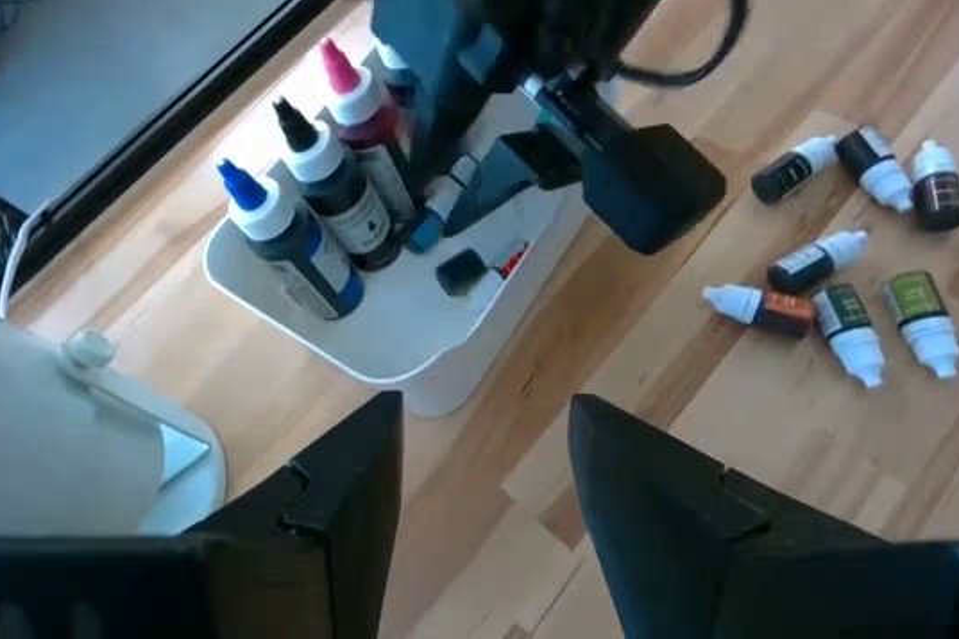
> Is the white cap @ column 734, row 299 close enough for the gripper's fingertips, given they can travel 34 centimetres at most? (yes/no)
Yes
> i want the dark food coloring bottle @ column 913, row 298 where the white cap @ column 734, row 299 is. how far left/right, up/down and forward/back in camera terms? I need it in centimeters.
Left: 7.2 centimetres, down: 0.0 centimetres, forward: 2.2 centimetres
